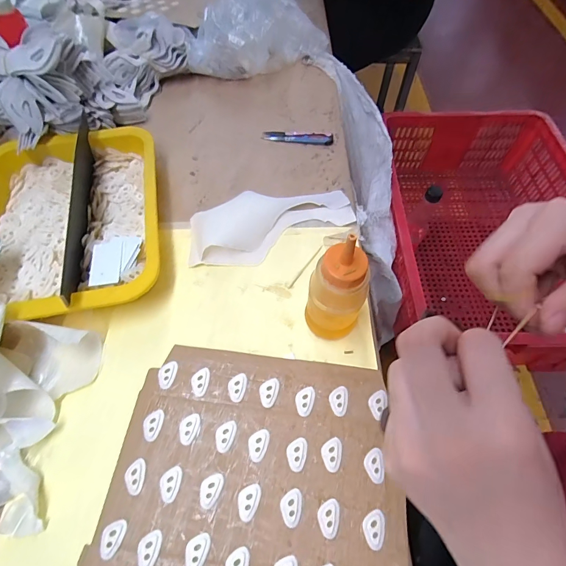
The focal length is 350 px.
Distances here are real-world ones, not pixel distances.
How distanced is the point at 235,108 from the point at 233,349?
36.9 cm

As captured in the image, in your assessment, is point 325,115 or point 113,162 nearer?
point 113,162

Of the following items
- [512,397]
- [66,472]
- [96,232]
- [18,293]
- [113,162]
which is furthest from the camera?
[113,162]

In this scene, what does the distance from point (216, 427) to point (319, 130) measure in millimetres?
411

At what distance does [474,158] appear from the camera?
0.93 metres

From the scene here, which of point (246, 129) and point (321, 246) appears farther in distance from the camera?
point (246, 129)

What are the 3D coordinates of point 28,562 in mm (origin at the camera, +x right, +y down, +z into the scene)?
(-188, 206, 258)

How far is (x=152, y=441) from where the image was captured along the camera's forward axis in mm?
300

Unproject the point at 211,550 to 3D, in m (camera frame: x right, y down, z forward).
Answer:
(-0.054, 0.202, 0.265)

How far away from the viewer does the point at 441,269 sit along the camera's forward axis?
2.713 ft

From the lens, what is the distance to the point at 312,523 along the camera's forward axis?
0.27 m

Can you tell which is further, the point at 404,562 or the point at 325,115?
the point at 325,115

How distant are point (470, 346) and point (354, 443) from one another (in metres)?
0.18

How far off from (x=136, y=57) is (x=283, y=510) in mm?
607

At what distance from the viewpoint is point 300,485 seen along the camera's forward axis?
28.5 centimetres

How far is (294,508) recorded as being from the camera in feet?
0.91

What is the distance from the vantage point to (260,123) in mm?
504

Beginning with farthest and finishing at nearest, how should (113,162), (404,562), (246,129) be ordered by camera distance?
1. (246,129)
2. (113,162)
3. (404,562)

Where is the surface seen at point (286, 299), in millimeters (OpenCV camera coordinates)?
(4, 18, 371)

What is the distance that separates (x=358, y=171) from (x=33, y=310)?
58.5 centimetres

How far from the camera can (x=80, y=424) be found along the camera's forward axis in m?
0.31

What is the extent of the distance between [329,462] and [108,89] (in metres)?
0.53

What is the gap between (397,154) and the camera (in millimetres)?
925
